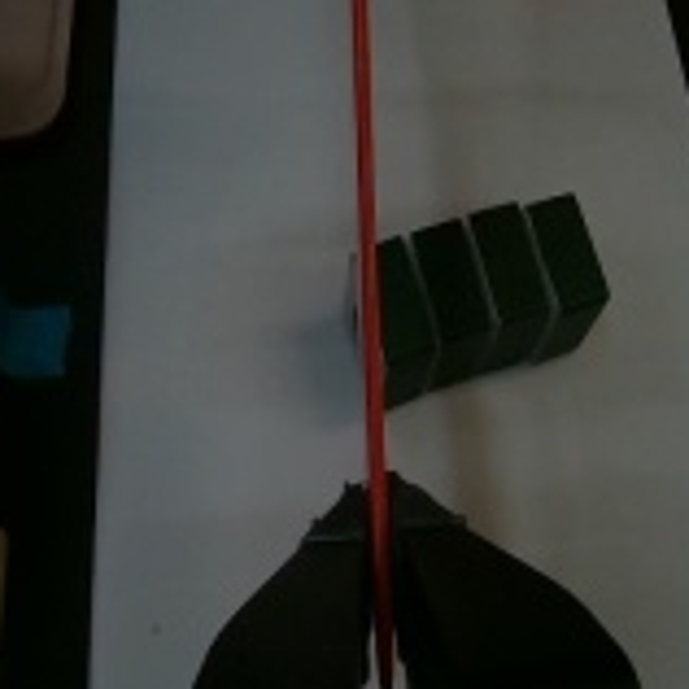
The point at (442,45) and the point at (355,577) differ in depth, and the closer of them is the point at (355,577).
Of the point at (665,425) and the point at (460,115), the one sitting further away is the point at (460,115).
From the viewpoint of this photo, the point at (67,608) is 23cm away.
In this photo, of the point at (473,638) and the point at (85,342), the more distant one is the point at (85,342).
